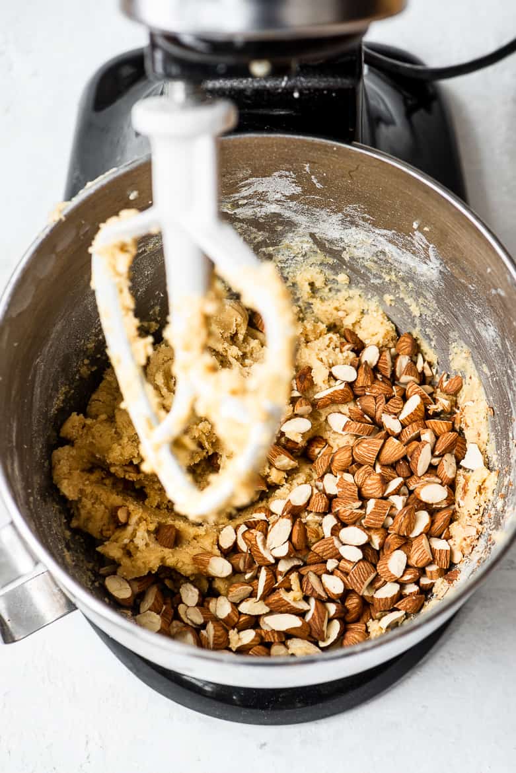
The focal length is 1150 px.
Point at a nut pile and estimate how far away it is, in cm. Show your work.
Location: (330, 517)
Opposite edges: (207, 647), (460, 378)
Apparent span = sqrt((460 - 207)**2 + (647 - 378)**2) = 369 px
Physical span ~ 17.3 cm
Distance = focal length * physical span / apparent span = 1150 * 17.3 / 369 = 53.9 cm
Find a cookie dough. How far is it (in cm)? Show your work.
Location: (201, 450)
Opposite edges: (65, 496), (479, 382)
Apparent span = sqrt((479 - 65)**2 + (496 - 382)**2) = 429 px
Physical span ~ 20.6 cm
Distance = focal length * physical span / apparent span = 1150 * 20.6 / 429 = 55.2 cm
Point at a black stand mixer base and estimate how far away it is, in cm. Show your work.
Location: (273, 699)
Opposite edges: (135, 674), (437, 640)
Apparent span = sqrt((437 - 135)**2 + (674 - 640)**2) = 304 px
Physical span ~ 14.1 cm
Distance = focal length * physical span / apparent span = 1150 * 14.1 / 304 = 53.3 cm
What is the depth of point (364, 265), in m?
0.573
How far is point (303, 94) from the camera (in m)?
0.482
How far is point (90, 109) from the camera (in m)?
0.587
